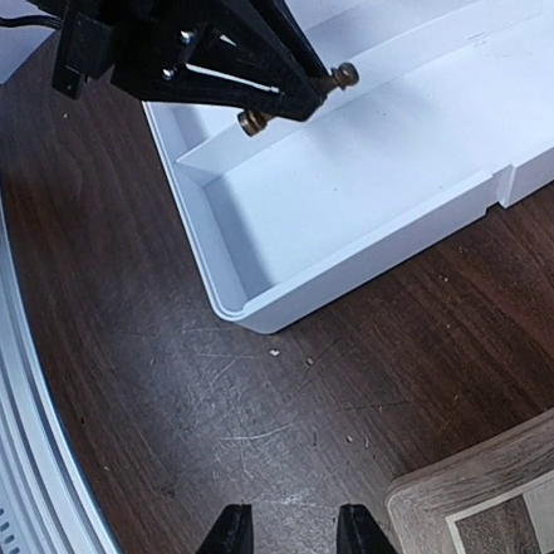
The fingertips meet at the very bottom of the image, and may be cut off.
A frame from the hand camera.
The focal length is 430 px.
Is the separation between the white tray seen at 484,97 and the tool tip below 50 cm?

yes

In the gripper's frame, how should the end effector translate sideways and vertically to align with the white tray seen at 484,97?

right: 11.0 cm, then up: 10.9 cm

